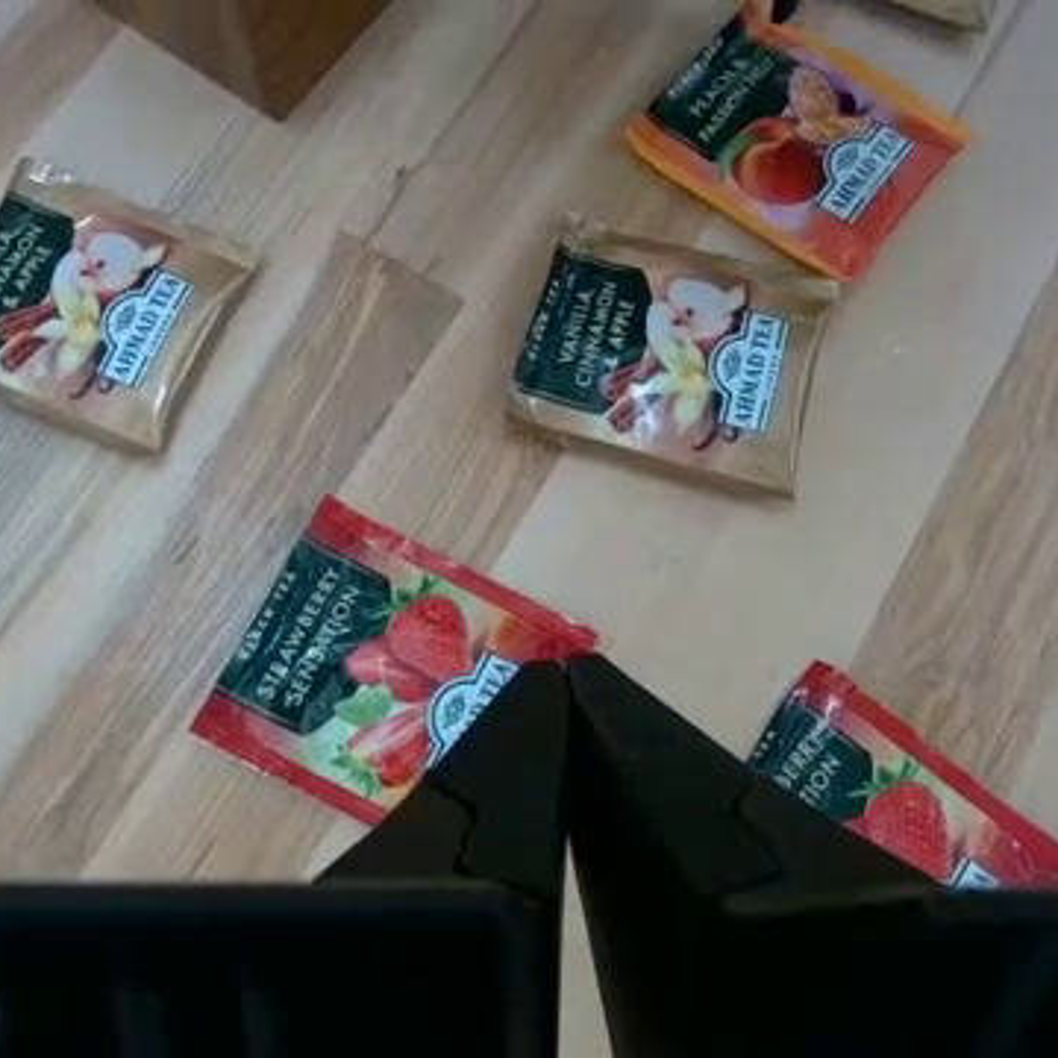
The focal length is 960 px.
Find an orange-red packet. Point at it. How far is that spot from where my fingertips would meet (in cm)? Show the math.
Where the fingertips would meet: at (571, 706), depth ≈ 11.0 cm
Orange-red packet: at (786, 130), depth ≈ 26.3 cm
Ahead = object depth − fingertip depth = 26.3 − 11.0 = 15.3 cm
Right of the fingertips ≈ 7.4 cm
Down from the fingertips ≈ -13.3 cm
Total distance = √(ahead² + right² + down²) = √(15.3² + 7.4² + (-13.3)²) = 21.6 cm
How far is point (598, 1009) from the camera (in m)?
0.215
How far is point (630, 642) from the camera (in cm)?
23.4
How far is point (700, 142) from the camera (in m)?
0.264
